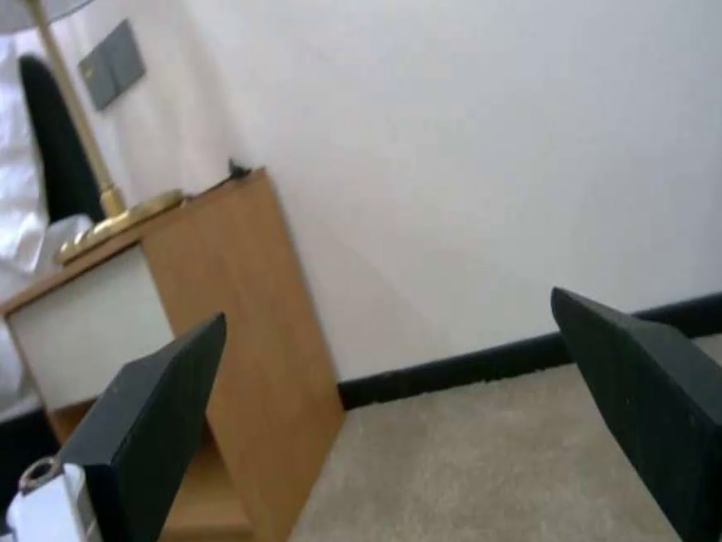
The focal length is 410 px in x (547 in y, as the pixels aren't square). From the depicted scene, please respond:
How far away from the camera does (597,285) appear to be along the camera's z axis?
0.674m

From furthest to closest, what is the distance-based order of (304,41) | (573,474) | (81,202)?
(81,202), (304,41), (573,474)

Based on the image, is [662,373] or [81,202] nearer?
[662,373]

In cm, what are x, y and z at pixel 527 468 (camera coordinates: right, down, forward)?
(23.6, 21.0, 58.2)

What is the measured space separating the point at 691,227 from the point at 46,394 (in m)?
1.082

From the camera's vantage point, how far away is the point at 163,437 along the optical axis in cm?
9.1

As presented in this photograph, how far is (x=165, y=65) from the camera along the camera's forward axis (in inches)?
33.50

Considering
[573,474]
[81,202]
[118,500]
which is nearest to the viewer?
[118,500]

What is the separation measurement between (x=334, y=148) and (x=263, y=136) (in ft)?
0.504

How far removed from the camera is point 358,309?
2.768 feet

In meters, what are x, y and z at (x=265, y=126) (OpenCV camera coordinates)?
(-0.188, -0.215, 0.806)

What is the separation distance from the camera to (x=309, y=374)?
0.809m

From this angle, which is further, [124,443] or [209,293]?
[209,293]

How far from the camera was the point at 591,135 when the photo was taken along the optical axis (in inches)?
24.24

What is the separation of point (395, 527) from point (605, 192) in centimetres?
49.6

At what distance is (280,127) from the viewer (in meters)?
0.795

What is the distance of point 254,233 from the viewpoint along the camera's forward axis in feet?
2.442

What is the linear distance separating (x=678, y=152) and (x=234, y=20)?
0.756 meters

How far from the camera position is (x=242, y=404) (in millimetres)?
644

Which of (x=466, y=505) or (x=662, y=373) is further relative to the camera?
(x=466, y=505)

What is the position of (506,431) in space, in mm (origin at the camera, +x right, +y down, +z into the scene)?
(233, 192, 657)

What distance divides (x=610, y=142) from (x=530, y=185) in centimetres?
11.9

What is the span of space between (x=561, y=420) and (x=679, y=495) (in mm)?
612
